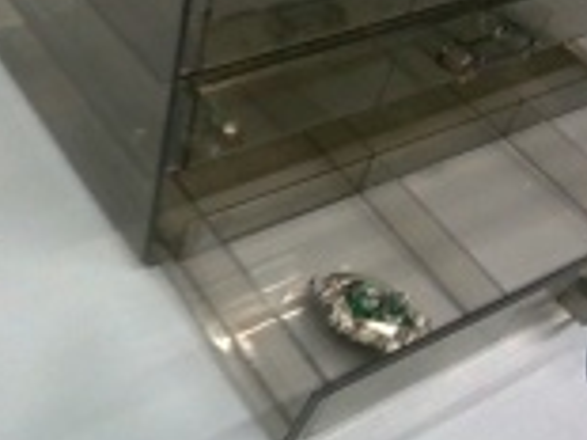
Give the depth of the point seen at (365, 309) relative to the camera. Use centimetres. Leave out the unit.
25.2

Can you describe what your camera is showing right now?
I see a smoky, see-through plastic drawer unit on a pale surface, with one drawer pulled open. A silvery ornament with green stones lies in the open drawer, and a few small shiny items can be seen through the drawer above it. The picture is rather blurry.

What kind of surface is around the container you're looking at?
A plain, pale white surface

How far away from the viewer does the point at (467, 343) sit? Use centimetres. Leave out the unit.
24.5

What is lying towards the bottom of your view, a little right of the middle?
A silvery ornament with green stones, like a brooch

How far into the scene is the point at (221, 77), counting from the camera? Use centimetres. Leave out the unit.
21.0

How much distance separates the camera from the point at (9, 301)? Use centimetres. Leave out the unit.
23.1

